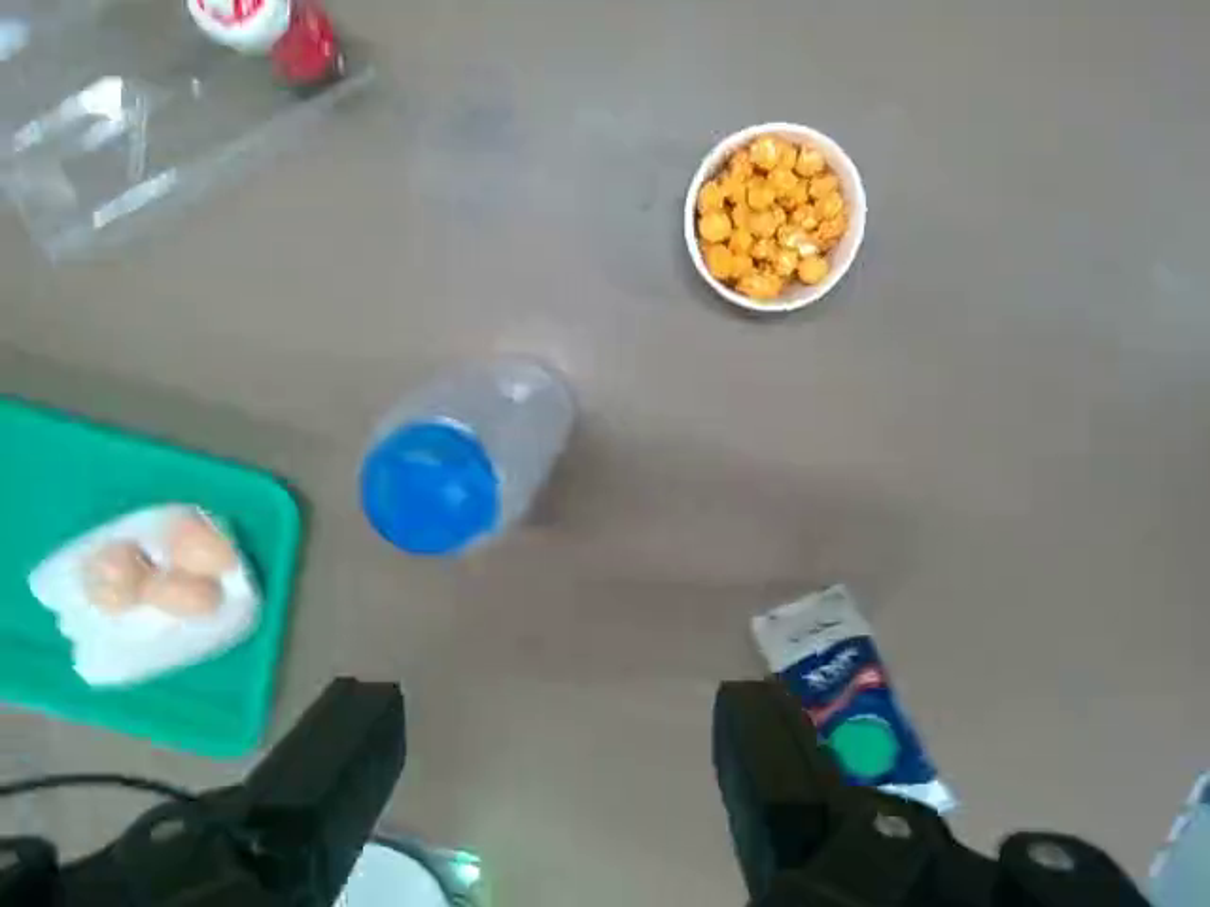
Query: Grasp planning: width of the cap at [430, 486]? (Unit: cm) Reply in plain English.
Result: Close to 7 centimetres.
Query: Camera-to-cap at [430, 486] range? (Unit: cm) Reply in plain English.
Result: I'd estimate 34 centimetres.
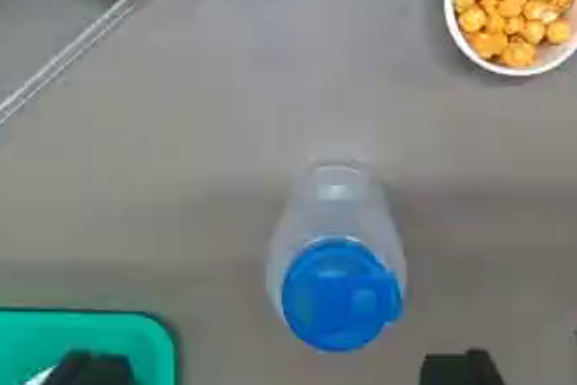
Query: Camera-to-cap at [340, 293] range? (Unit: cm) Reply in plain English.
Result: I'd estimate 38 centimetres.
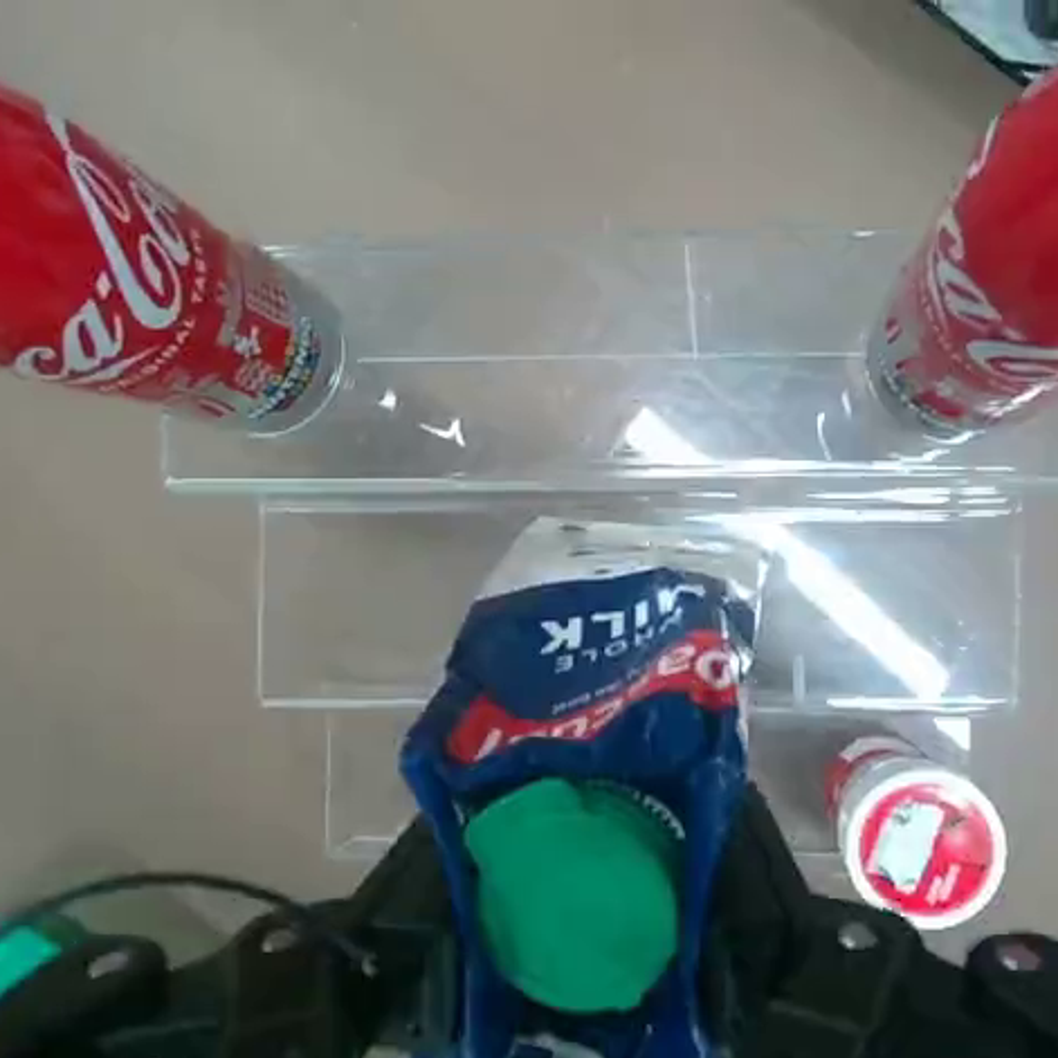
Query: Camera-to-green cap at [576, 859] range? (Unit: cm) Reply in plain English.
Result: I'd estimate 11 centimetres.
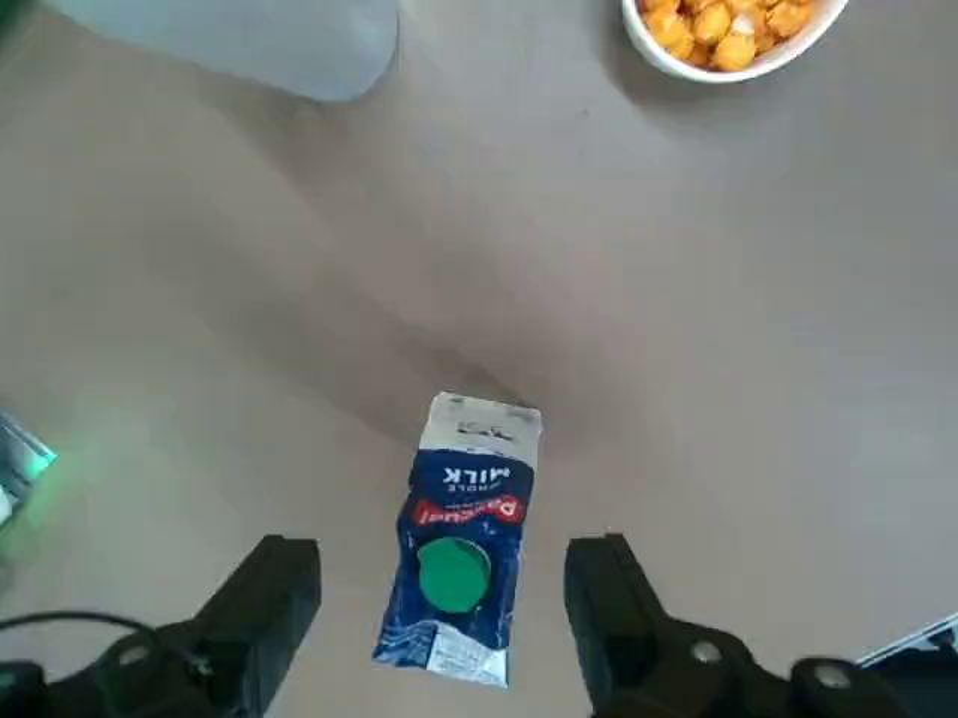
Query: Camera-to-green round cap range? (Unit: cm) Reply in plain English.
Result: I'd estimate 26 centimetres.
